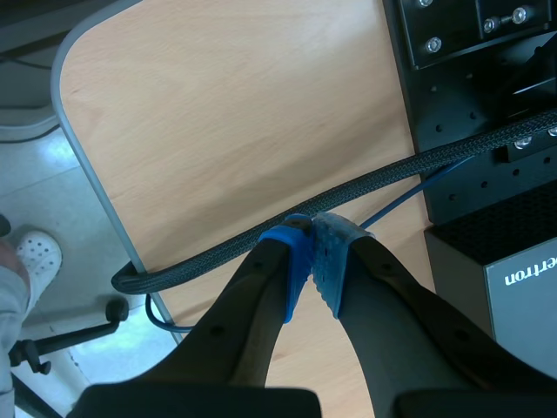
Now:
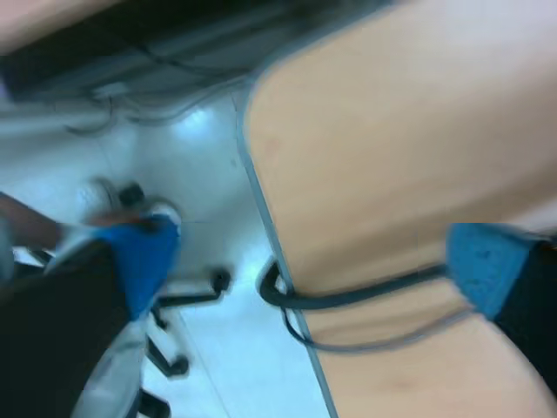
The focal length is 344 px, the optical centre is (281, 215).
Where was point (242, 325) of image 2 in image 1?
[147, 355]
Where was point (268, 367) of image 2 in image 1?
hidden
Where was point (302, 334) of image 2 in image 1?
[163, 320]
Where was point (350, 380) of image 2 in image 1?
hidden
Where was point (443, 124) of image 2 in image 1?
[258, 86]
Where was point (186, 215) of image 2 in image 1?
[66, 244]
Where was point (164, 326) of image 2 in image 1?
[45, 368]
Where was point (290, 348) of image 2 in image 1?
hidden
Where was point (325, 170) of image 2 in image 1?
[154, 140]
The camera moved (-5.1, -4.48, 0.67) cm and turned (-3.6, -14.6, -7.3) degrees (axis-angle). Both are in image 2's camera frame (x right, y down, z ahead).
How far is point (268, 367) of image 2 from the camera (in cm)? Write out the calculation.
Same point in image 1: hidden, so can't triangulate
Estimated depth: about 128.7 cm
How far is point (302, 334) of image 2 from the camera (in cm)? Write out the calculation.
Same point in image 1: (163, 320)
Lens distortion: small
Without the rotation = (163, 320) rotated by (3.6, 14.6, 7.3) degrees = (246, 282)
Shift in x = 246 - 302 = -56 px
Pixels from centre = 246 - 281 = -35 px
Depth = (focal length * move right - pixels from centre * move ahead) / shift = (344 * (-5.1) - (-35) * 0.67) / (-56) = (-1754.4 - (-23.45)) / (-56) = -1730.95 / (-56) = 30.9 cm
